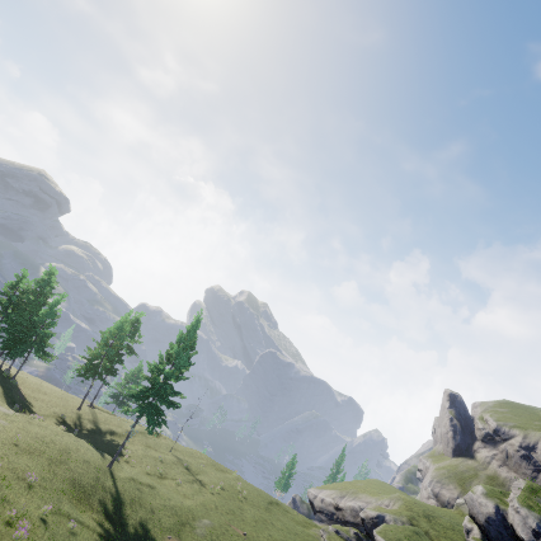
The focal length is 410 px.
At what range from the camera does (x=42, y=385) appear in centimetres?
5260

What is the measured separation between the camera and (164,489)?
37.1 metres

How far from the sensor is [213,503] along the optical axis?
127ft

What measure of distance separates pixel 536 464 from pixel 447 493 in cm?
1309

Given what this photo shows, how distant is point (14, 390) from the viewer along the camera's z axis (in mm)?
40414

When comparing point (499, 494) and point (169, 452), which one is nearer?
point (499, 494)

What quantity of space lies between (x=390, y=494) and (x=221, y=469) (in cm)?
2227

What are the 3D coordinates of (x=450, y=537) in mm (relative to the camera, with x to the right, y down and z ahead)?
(18545, 27682, 38714)

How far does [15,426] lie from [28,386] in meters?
20.0

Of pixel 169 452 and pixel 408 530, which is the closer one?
pixel 408 530

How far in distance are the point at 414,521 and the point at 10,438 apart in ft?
129

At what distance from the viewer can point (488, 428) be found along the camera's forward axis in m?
62.9

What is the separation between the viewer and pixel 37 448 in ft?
98.1

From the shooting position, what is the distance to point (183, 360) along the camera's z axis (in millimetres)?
34953

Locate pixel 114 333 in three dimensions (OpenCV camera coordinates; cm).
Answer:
(-1873, 802, 4987)

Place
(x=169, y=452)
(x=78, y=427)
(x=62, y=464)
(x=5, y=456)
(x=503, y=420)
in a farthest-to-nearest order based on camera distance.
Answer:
(x=503, y=420), (x=169, y=452), (x=78, y=427), (x=62, y=464), (x=5, y=456)

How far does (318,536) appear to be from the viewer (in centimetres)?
4250

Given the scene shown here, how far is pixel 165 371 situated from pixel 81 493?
10.4 m

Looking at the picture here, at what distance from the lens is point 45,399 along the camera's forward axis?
47.6 metres

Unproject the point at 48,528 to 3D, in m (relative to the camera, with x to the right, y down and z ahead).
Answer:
(-12.42, 14.70, 22.37)

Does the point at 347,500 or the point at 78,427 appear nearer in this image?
the point at 78,427

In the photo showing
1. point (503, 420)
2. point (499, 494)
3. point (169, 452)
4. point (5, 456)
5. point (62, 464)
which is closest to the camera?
point (5, 456)

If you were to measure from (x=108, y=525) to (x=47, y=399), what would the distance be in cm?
2544
